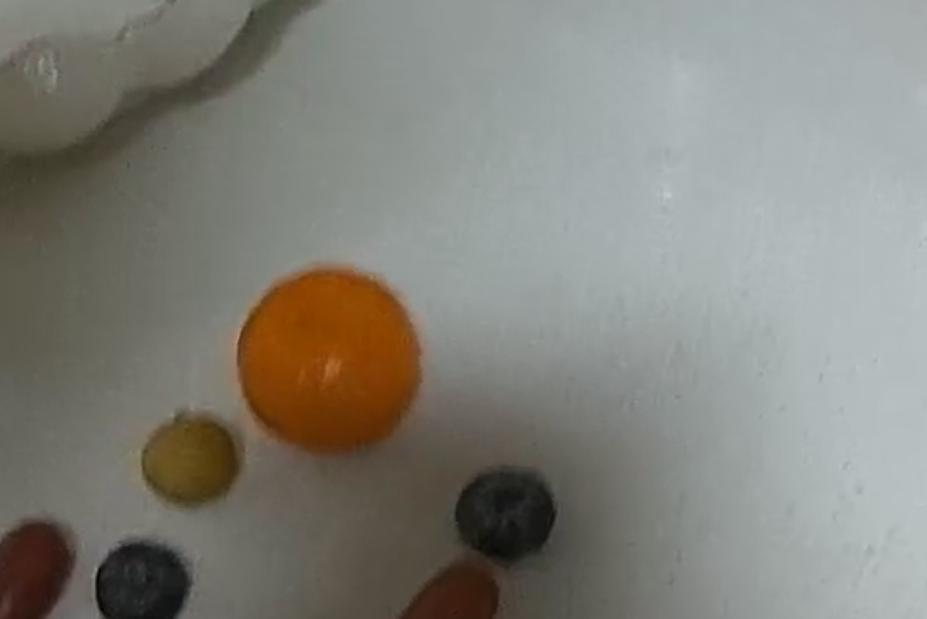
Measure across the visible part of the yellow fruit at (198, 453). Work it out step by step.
Real span: about 2.5 cm
Edge pixels: (155, 497), (229, 423)
Span in pixels = sqrt((229 - 155)^2 + (497 - 423)^2) = 105 px
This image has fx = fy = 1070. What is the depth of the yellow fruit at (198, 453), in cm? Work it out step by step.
Distance from the camera = focal length * real span / span in pixels = 1070 * 2.5 / 105 = 25.5 cm
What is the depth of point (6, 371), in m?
0.300
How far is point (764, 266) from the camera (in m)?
0.285
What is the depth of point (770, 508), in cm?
24.0
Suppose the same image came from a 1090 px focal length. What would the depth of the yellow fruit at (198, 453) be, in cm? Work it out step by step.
Distance from the camera = focal length * real span / span in pixels = 1090 * 2.5 / 105 = 26.0 cm
